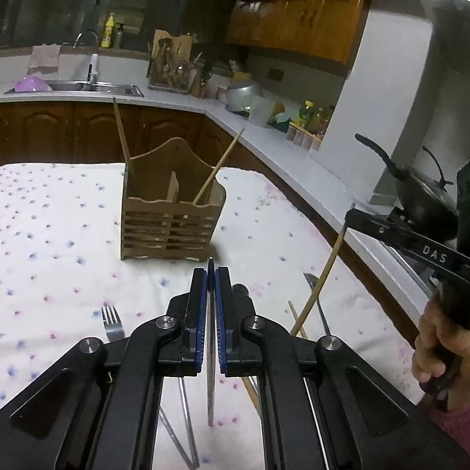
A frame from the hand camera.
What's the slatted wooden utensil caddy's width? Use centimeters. 14.8 centimetres
